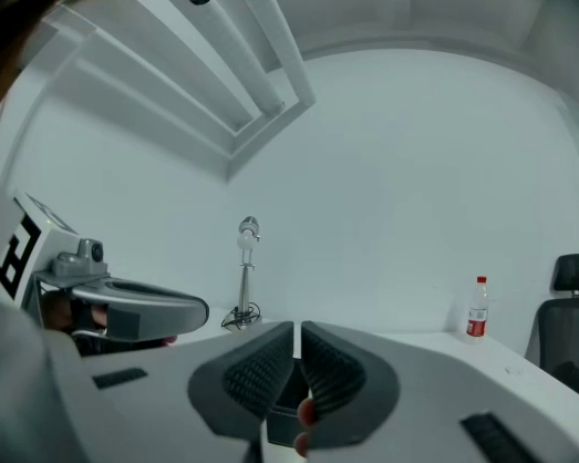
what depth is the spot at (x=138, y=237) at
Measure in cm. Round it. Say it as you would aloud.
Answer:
Fifty-one centimetres.
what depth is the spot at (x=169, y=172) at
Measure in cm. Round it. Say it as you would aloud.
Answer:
Sixty-three centimetres.
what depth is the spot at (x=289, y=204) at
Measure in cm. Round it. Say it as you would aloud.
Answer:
Seventy-six centimetres.
